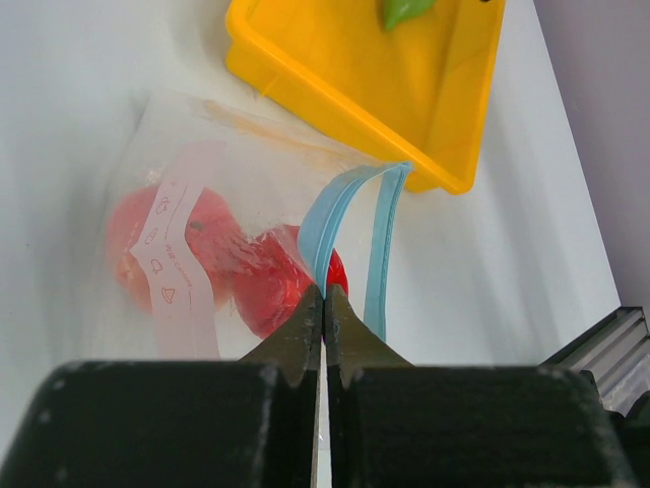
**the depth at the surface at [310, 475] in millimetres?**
76 millimeters

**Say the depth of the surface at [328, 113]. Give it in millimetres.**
322 millimeters

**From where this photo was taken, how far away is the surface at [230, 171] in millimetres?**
298 millimeters

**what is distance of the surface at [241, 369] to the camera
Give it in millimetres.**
34 millimeters

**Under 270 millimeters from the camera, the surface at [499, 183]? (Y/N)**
N

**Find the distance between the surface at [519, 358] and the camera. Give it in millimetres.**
453 millimeters

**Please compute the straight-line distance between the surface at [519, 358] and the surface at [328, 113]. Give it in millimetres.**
351 millimeters

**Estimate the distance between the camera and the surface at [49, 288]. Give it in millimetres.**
231 millimeters

